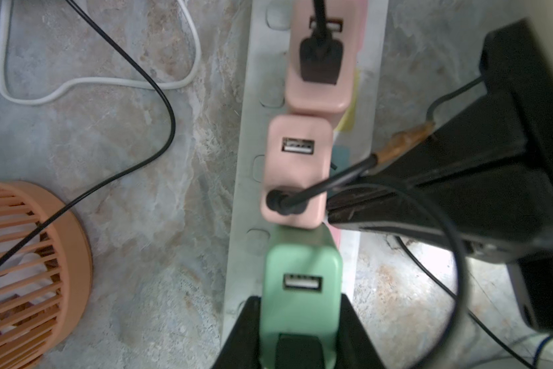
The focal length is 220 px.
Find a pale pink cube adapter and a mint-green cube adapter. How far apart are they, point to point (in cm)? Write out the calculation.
Pale pink cube adapter: pixel (299, 169), depth ≈ 8.1 cm
Mint-green cube adapter: pixel (302, 252), depth ≈ 6.8 cm
Difference in the image plane ≈ 2.4 cm
Depth difference = 8.1 − 6.8 = 1.3 cm
Straight-line distance = √(difference in the image plane² + depth difference²) = √(2.4² + 1.3²) = 2.7 cm
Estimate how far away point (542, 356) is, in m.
0.146
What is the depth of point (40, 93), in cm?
17.5
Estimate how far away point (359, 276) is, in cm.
15.7
